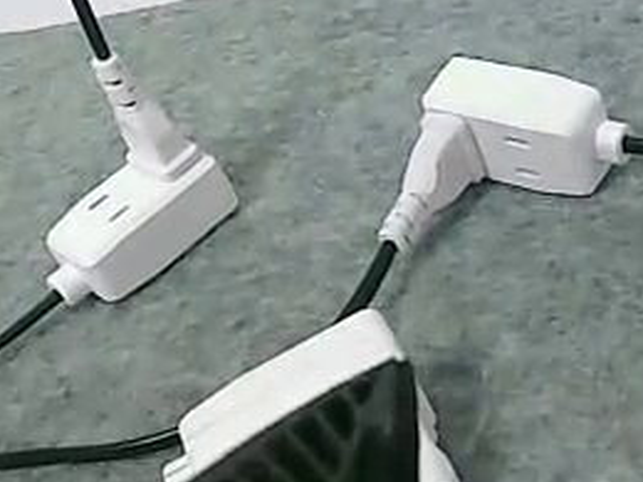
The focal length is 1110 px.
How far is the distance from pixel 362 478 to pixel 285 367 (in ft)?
0.43

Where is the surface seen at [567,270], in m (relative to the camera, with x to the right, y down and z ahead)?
(0.059, 0.007, 0.263)

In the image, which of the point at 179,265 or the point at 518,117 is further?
the point at 179,265

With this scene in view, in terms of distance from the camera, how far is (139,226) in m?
0.32

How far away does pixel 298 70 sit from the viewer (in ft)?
1.25

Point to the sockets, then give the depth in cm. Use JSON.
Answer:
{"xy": [139, 213], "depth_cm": 32.2}

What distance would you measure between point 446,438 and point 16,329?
137 mm

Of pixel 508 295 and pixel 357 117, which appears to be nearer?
pixel 508 295

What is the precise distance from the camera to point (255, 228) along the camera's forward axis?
324 millimetres

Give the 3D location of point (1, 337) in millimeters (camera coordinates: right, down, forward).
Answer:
(-86, 26, 325)

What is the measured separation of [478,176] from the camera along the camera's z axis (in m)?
0.30

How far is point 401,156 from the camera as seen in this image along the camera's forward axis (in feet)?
1.06

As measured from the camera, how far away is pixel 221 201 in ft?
1.08

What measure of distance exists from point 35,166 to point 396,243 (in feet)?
0.54

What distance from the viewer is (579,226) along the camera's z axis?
27.3 cm

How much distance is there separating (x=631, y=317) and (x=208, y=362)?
0.11 metres

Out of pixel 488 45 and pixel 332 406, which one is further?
pixel 488 45

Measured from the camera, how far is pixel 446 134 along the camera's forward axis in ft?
0.95
